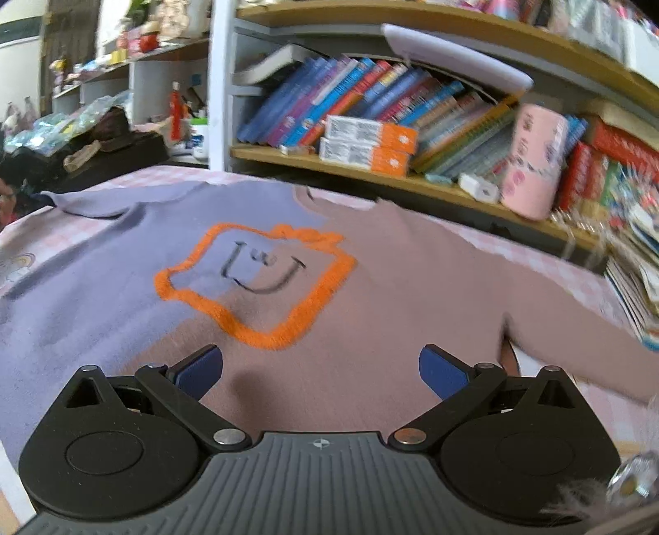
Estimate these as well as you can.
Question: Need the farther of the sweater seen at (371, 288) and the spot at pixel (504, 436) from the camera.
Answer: sweater seen at (371, 288)

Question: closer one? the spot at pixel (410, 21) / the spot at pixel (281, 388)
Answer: spot at pixel (281, 388)

